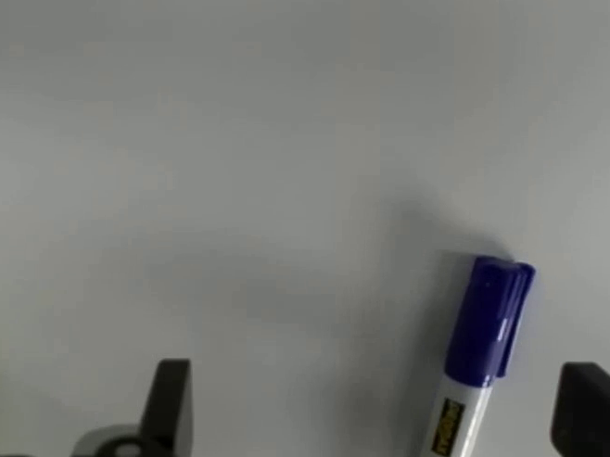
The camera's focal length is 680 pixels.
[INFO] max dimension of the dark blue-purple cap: 3.9 cm.
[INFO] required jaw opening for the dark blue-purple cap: 1.8 cm.
